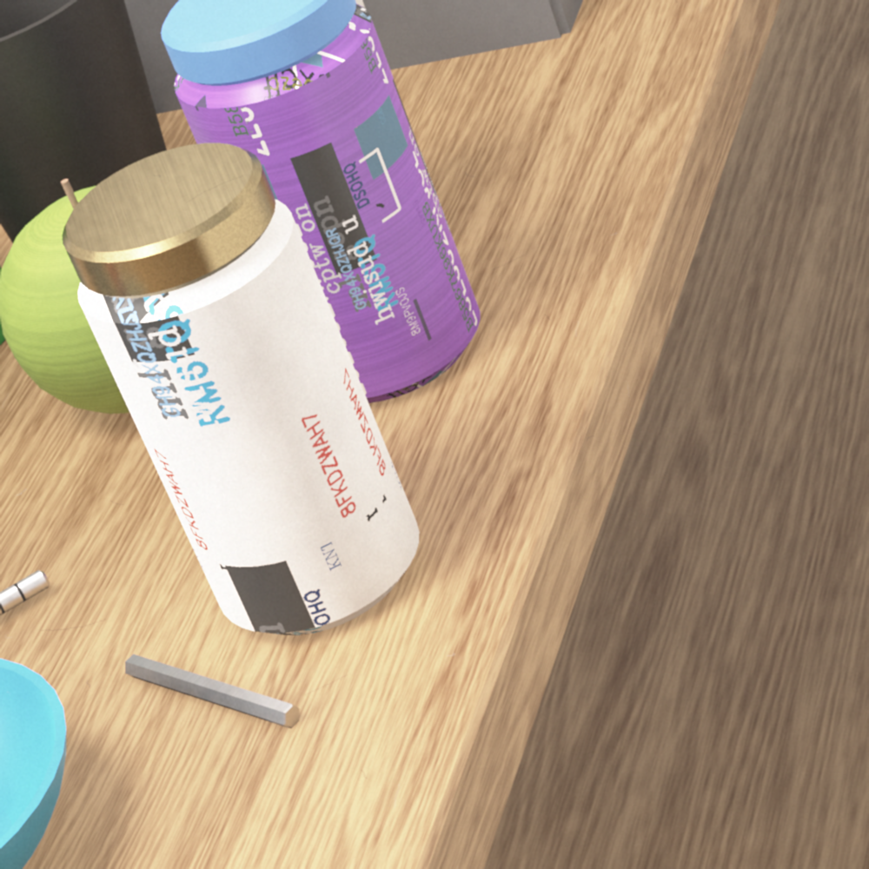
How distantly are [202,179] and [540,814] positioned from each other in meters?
1.17

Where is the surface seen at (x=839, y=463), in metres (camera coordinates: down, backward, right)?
(0.022, -2.093, 0.306)

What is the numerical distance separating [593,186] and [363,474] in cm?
22.3

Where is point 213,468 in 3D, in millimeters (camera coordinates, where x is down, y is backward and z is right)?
(9, -767, -61)

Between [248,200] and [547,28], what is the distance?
0.36m

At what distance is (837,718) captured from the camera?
1.86 m

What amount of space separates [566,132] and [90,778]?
0.34 meters

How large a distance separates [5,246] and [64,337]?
0.638ft

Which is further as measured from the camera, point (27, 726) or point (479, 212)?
point (479, 212)

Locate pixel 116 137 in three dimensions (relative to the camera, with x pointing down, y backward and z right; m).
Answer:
(-0.107, -0.996, -0.114)

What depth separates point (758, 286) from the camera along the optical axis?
233.8cm

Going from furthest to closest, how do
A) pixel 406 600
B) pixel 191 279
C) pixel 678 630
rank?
pixel 678 630 → pixel 406 600 → pixel 191 279

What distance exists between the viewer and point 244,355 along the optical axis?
74.9 centimetres

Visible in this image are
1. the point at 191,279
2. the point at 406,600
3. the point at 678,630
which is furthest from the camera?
the point at 678,630

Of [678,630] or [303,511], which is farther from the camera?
[678,630]

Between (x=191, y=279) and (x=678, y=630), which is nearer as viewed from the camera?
(x=191, y=279)

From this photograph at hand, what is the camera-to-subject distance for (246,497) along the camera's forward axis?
77.1 cm

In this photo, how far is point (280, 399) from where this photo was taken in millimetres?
759

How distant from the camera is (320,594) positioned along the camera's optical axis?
79.0cm

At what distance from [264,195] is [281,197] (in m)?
0.10

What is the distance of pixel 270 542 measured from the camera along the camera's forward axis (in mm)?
780

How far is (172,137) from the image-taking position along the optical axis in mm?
1119

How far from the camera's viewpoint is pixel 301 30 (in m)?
0.83
